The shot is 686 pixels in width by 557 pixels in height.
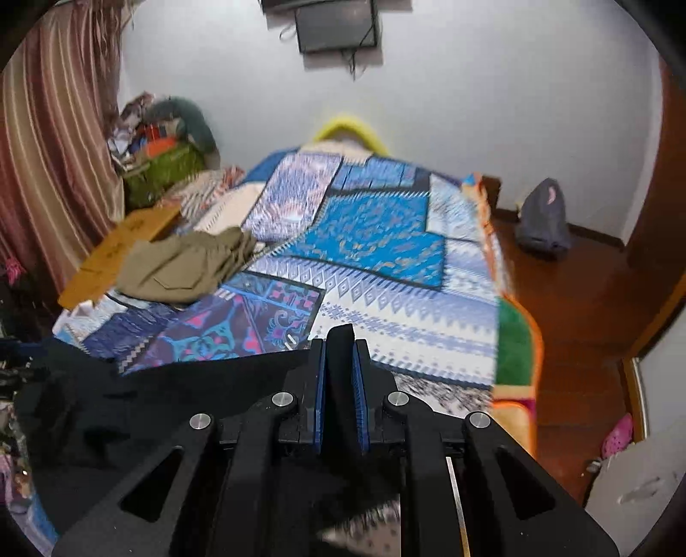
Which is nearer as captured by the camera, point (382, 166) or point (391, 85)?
point (382, 166)

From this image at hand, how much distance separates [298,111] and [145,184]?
1097mm

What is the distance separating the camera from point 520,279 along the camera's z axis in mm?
1042

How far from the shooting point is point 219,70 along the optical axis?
45.31 inches

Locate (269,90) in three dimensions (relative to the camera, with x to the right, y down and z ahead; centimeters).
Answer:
(-39.0, -115.5, 123.3)

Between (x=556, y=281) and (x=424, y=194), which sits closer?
(x=424, y=194)

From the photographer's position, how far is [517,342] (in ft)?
0.955

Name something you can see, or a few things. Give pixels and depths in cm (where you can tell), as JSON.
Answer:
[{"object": "clutter", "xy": [159, 129], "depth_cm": 125.4}, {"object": "bed", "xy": [386, 240], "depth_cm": 43.2}, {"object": "black pants", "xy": [129, 411]}]

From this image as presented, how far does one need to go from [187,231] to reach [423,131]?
128.0 centimetres

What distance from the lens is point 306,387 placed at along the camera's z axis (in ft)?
0.281

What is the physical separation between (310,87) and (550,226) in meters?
1.507

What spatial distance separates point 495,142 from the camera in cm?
112.8

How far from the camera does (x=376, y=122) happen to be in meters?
1.271

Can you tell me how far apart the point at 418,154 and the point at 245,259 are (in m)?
1.286

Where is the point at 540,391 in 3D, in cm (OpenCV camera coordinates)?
(74.5, 38.7, 68.6)

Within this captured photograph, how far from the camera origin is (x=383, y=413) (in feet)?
0.244

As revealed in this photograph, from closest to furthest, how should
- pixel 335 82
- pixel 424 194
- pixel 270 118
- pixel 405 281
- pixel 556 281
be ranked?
pixel 405 281 → pixel 424 194 → pixel 556 281 → pixel 335 82 → pixel 270 118

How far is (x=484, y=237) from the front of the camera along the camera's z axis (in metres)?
0.434
